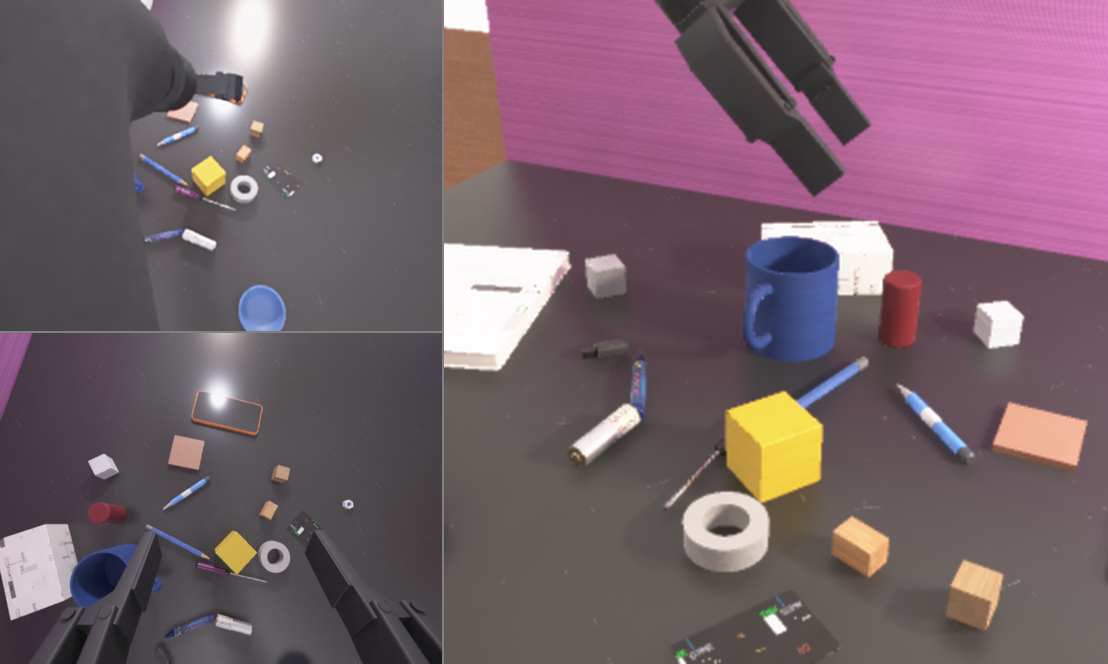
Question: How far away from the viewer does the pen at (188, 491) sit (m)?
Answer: The pen at (188, 491) appears at a camera distance of 0.358 m.

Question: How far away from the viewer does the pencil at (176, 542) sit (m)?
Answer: The pencil at (176, 542) appears at a camera distance of 0.344 m.

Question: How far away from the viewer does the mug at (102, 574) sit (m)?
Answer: The mug at (102, 574) appears at a camera distance of 0.320 m.

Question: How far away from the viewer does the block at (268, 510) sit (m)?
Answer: The block at (268, 510) appears at a camera distance of 0.353 m.

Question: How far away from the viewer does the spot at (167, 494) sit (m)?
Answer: The spot at (167, 494) appears at a camera distance of 0.364 m.

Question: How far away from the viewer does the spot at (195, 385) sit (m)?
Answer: The spot at (195, 385) appears at a camera distance of 0.402 m.

